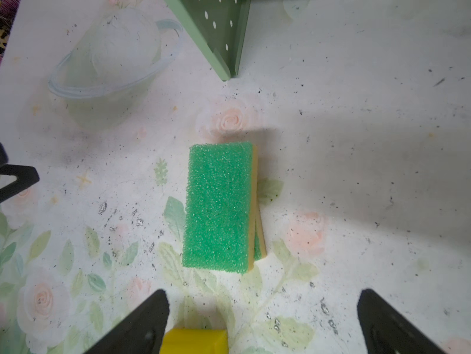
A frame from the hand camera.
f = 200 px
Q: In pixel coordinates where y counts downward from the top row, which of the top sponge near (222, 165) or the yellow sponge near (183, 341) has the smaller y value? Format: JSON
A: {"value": "the top sponge"}
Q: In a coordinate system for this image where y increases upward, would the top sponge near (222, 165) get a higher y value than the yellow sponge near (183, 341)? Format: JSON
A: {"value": "yes"}
